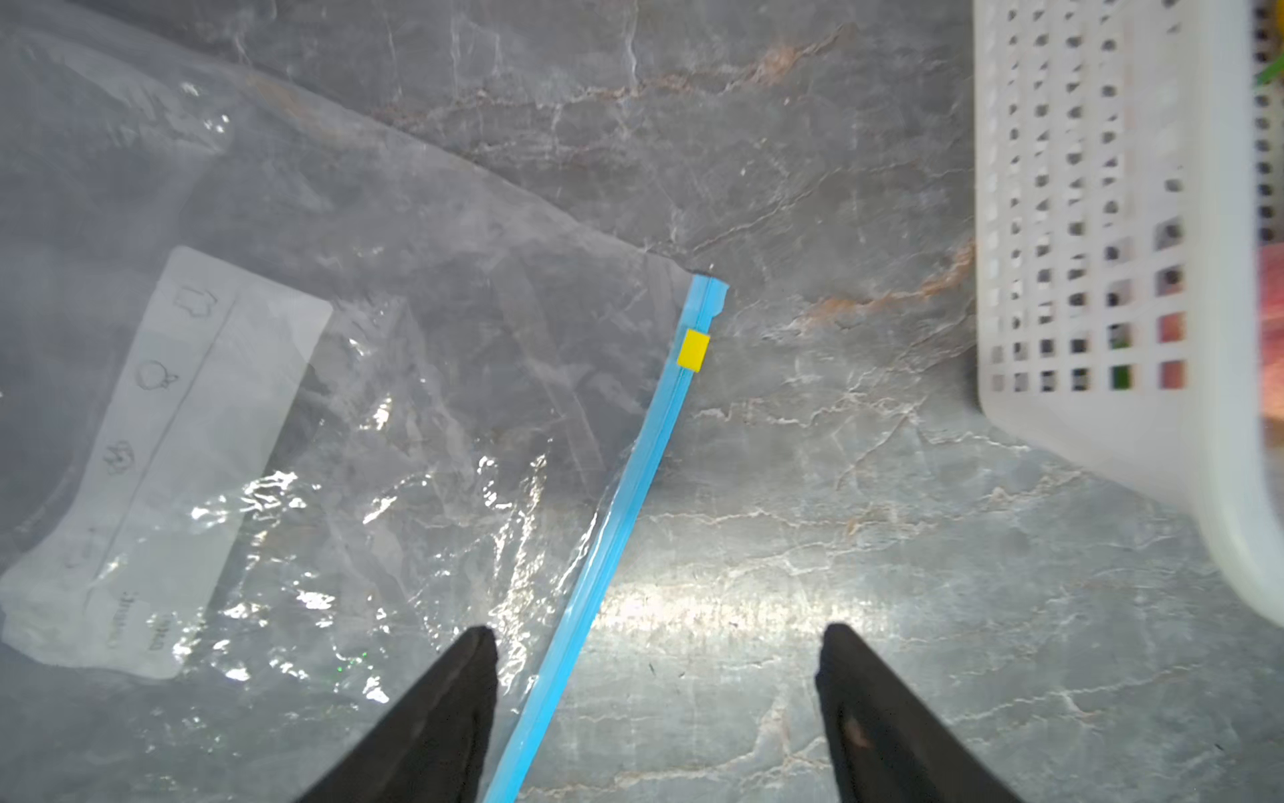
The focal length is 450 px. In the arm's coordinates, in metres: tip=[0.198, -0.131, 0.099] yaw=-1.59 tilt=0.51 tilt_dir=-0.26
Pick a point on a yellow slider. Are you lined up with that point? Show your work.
Yellow slider: at (693, 350)
Spot straight below the gripper: (619, 534)
Error right in the picture ~ 0.030 m
Error up in the picture ~ 0.070 m
Picture right, in the arm's axes = (cos(yaw), sin(yaw)) = (cos(-1.59), sin(-1.59)) = (-0.019, -1.000)
Picture up, in the arm's axes = (-sin(yaw), cos(yaw)) = (1.000, -0.019)
Move = error right * picture right + error up * picture up = 0.030 * (-0.019, -1.000) + 0.070 * (1.000, -0.019) = (0.069, -0.031) m
Target = tip + move = (0.198, -0.131) + (0.069, -0.031) = (0.267, -0.162) m
Distance to move = sqrt(0.069**2 + (-0.031)**2) = 0.076 m
Lined up (within 0.02 m)? 0.076 >= 0.02, so no
